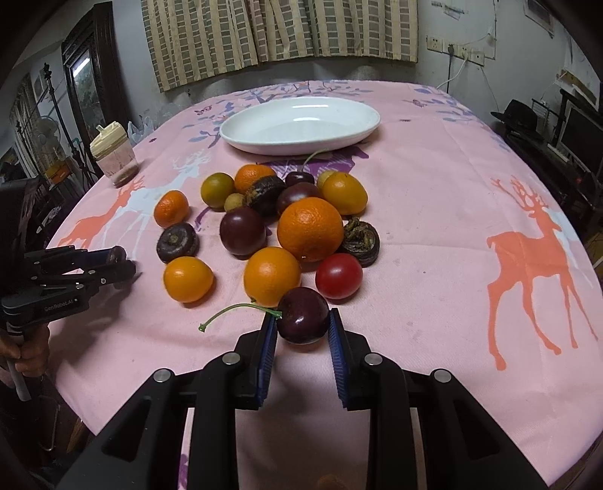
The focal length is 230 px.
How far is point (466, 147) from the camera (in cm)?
27.3
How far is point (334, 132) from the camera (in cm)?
32.2
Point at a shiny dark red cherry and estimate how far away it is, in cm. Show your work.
Position in the image: (303, 320)
Endpoints: (302, 344), (304, 286)
Span in pixels = sqrt((304 - 302)^2 + (344 - 286)^2) = 58 px
Actual span: about 3.1 cm
Distance = focal length * actual span / span in pixels = 230 * 3.1 / 58 = 12.3 cm
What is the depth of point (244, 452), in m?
0.088
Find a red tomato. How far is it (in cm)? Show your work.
Position in the image: (338, 275)
Endpoints: (329, 257), (348, 297)
Span in pixels = sqrt((348 - 329)^2 + (297 - 257)^2) = 44 px
Actual span: about 2.8 cm
Distance = focal length * actual span / span in pixels = 230 * 2.8 / 44 = 14.6 cm
